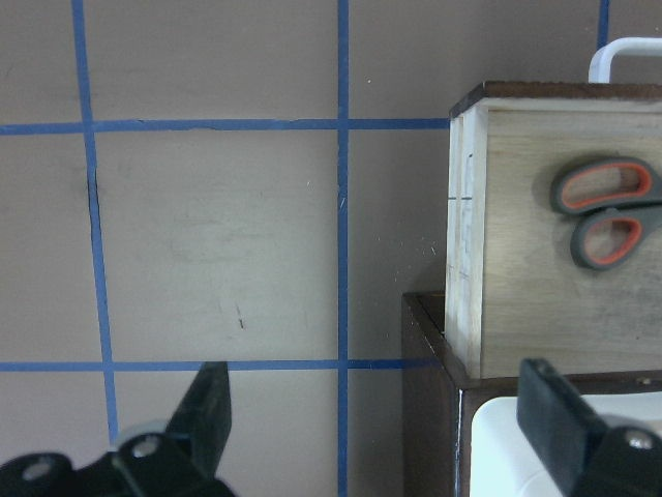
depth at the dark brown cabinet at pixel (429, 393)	0.348 m.
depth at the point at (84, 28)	0.436 m.
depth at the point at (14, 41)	0.437 m.
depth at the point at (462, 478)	0.280 m.
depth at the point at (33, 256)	0.466 m.
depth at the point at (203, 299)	0.474 m.
